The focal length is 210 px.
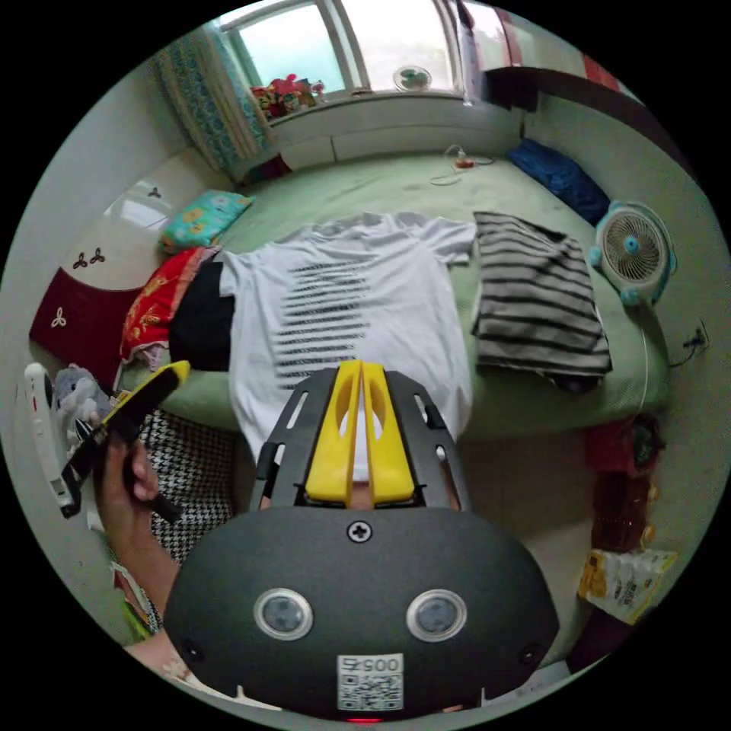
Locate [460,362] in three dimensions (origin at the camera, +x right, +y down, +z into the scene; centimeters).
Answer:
(15.5, -1.7, 34.3)

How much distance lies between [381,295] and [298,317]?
194 millimetres

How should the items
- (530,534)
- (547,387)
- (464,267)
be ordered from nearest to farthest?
1. (547,387)
2. (464,267)
3. (530,534)

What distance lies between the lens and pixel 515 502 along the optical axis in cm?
59.5

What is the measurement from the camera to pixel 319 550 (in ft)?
0.13

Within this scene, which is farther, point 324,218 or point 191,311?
point 324,218

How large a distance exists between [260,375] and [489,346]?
0.45 metres

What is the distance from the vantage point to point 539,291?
266 mm

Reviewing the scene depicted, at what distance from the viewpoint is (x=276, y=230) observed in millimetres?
656

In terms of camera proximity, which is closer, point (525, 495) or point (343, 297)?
point (343, 297)

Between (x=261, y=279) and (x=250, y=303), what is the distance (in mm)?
80

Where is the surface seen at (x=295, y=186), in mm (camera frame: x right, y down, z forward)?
(-390, -983, 844)

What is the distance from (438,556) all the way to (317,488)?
0.133ft

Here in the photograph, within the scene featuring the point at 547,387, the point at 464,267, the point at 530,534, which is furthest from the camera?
the point at 530,534

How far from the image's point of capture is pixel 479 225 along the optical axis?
34.8 centimetres

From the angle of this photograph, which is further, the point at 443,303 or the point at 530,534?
the point at 530,534

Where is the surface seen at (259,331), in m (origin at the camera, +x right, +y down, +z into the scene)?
(-0.263, -0.096, 0.467)

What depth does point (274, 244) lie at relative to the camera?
58.6 cm

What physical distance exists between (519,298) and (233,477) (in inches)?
39.72

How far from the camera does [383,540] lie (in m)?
0.04

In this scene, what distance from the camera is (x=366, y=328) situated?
0.42m

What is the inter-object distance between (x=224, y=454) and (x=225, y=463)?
3.2cm

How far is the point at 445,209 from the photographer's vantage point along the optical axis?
538 mm
